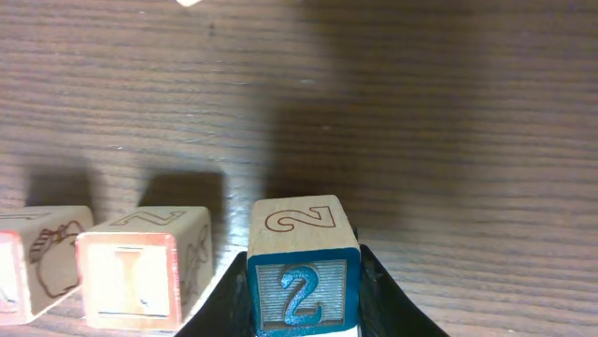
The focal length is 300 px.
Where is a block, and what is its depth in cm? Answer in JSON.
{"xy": [304, 256], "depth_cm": 7.8}
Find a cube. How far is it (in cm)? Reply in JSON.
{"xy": [40, 229], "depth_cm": 9.7}
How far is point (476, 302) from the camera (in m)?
0.114
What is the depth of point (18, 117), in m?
0.117
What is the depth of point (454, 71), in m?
0.104
